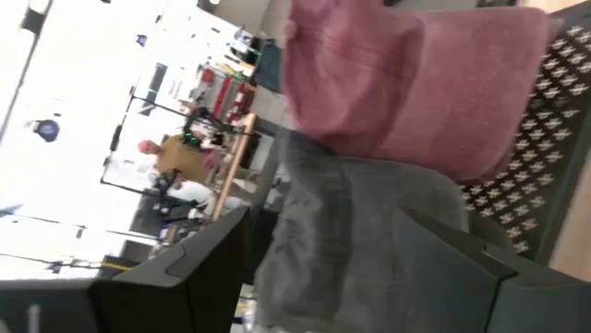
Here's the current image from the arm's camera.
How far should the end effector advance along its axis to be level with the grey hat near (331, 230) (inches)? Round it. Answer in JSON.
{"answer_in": 4}

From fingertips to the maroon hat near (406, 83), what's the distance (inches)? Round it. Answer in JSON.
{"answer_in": 6}

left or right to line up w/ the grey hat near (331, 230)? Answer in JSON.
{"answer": "right"}

